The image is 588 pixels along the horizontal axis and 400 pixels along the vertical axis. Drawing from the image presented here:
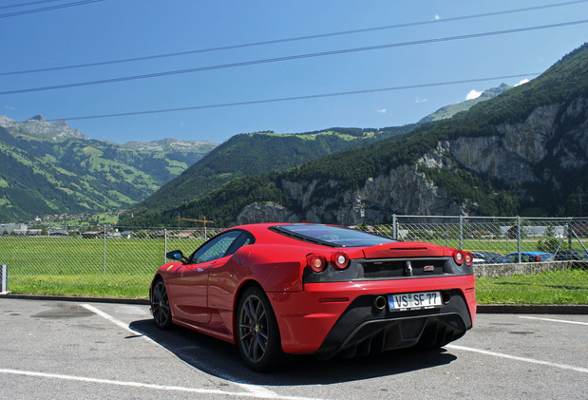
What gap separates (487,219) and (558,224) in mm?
3027

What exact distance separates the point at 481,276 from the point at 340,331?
1007 centimetres

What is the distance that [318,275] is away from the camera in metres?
3.70

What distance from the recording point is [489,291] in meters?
9.25

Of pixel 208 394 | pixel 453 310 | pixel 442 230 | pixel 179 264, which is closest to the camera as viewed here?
pixel 208 394

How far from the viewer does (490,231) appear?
1064 centimetres

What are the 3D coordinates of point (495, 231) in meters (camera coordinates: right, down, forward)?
(4.67, 0.73, 10.72)

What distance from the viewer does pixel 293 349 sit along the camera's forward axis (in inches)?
147

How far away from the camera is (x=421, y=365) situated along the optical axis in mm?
4263

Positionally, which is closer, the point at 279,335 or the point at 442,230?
the point at 279,335

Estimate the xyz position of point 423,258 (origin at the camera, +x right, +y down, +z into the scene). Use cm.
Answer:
(115, 53, 412)

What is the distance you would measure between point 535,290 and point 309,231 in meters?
7.25

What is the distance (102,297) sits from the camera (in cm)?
968

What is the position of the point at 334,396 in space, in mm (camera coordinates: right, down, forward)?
(297, 1433, 3364)

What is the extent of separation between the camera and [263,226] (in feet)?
16.5

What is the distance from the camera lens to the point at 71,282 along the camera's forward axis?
1332 cm

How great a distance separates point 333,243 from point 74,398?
7.79ft

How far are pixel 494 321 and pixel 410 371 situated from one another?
341 cm

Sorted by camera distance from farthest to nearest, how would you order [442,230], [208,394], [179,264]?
[442,230] → [179,264] → [208,394]

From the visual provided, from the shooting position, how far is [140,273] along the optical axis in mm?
17510

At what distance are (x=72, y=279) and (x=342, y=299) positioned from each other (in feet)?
42.2

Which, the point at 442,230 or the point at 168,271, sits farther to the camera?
the point at 442,230

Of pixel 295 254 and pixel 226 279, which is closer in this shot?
pixel 295 254
